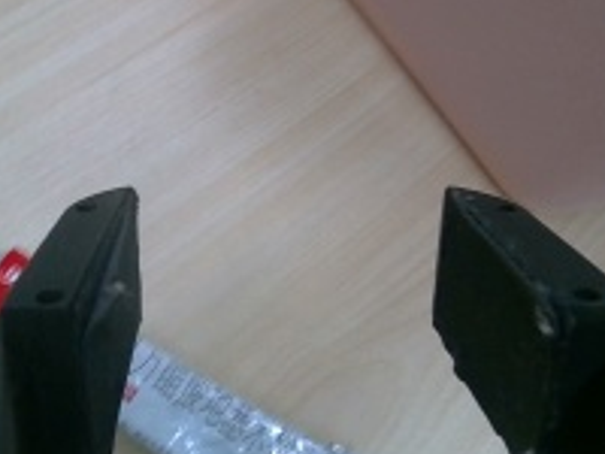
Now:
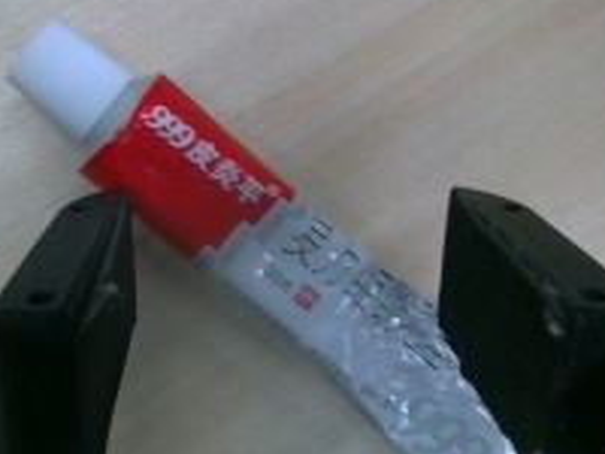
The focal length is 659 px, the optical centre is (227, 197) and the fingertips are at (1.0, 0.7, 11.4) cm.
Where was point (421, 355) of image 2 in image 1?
[219, 430]
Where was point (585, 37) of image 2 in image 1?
[322, 198]
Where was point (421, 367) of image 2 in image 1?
[222, 440]
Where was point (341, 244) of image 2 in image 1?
[149, 349]
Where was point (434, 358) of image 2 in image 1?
[230, 432]
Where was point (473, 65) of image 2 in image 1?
[245, 223]
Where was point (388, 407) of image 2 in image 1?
out of view
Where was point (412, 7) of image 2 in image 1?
[198, 188]
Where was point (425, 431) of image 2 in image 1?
out of view
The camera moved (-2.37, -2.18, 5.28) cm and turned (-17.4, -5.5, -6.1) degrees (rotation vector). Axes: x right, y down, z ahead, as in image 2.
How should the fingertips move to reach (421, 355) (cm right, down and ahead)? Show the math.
In image 1: (219, 430)
Lens distortion: small
Corrected for the turn = (219, 430) rotated by (17.4, 5.5, 6.1) degrees = (268, 223)
Disparity in x = 268 - 421 = -153 px
Pixels from centre = 268 - 227 = 41 px
Depth = (focal length × move right - pixels from centre × move ahead) / disparity = (659 × (-2.37) - 41 × 5.28) / (-153) = (-1561.83 - 216.48) / (-153) = -1778.31 / (-153) = 11.6 cm
Right of the camera = (x - centre x) × depth / focal length = (421 - 227) × 11.6 / 659 = 3.4 cm
Down from the camera = (y - centre y) × depth / focal length = (355 - 197) × 11.6 / 659 = 2.8 cm
Offset = (right, down, depth) - fingertips = (3.4, 2.8, 11.6) - (1.0, 0.7, 11.4) = (2.4, 2.1, 0.2) cm
Is that point where the fingertips would close? no
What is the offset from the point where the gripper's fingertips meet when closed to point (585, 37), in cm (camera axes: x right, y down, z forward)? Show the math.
In image 1: (322, 198)
Lens distortion: small
Corrected for the turn = (322, 198) rotated by (17.4, 5.5, 6.1) degrees = (404, 4)
Disparity in x = 404 - 585 = -181 px
Pixels from centre = 404 - 227 = 177 px
Depth = (focal length × move right - pixels from centre × move ahead) / disparity = (659 × (-2.37) - 177 × 5.28) / (-181) = (-1561.83 - 934.56) / (-181) = -2496.39 / (-181) = 13.8 cm
Right of the camera = (x - centre x) × depth / focal length = (585 - 227) × 13.8 / 659 = 7.5 cm
Down from the camera = (y - centre y) × depth / focal length = (37 - 197) × 13.8 / 659 = -3.4 cm
Offset = (right, down, depth) - fingertips = (7.5, -3.4, 13.8) - (1.0, 0.7, 11.4) = (6.5, -4.1, 2.4) cm
Is that point where the fingertips would close? no
